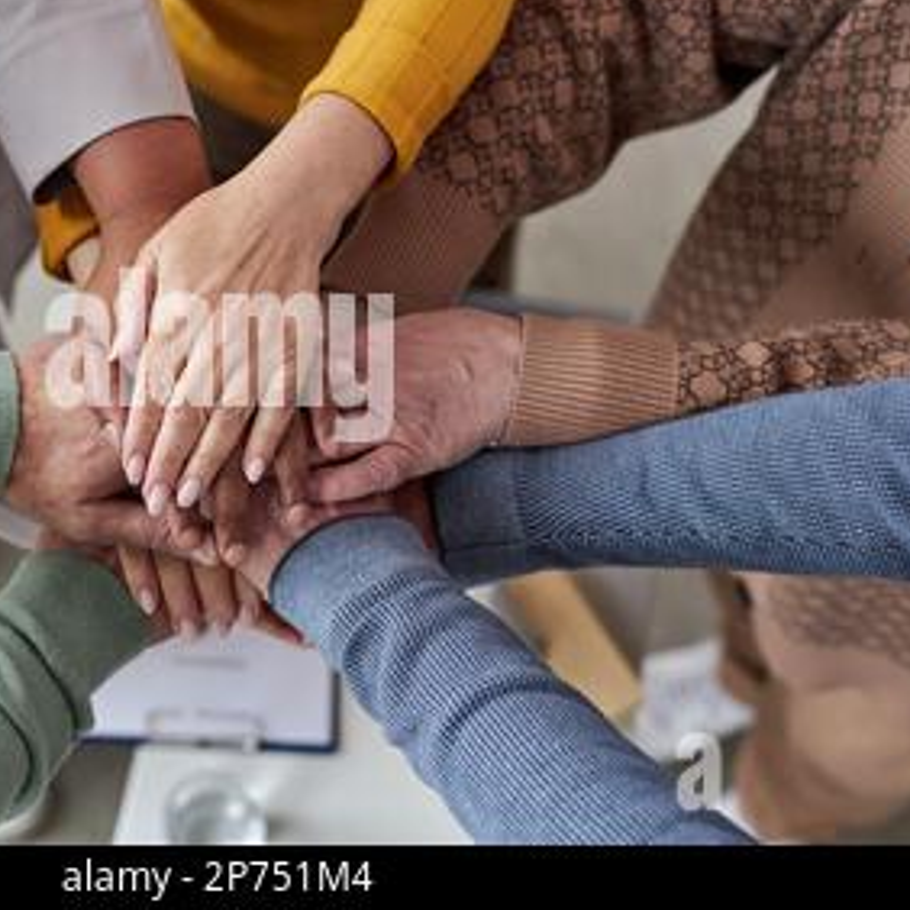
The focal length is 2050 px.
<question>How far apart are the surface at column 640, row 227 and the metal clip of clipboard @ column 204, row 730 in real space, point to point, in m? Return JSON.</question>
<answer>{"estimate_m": 0.68}</answer>
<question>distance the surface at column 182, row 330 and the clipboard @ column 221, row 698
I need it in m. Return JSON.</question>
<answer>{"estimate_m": 0.63}</answer>
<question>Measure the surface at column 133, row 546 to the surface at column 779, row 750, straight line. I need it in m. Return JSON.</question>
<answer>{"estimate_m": 0.69}</answer>
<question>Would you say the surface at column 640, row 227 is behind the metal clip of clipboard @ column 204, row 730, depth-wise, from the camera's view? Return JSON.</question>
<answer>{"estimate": true}</answer>
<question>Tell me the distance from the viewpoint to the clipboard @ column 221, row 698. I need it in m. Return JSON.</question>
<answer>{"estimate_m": 1.75}</answer>
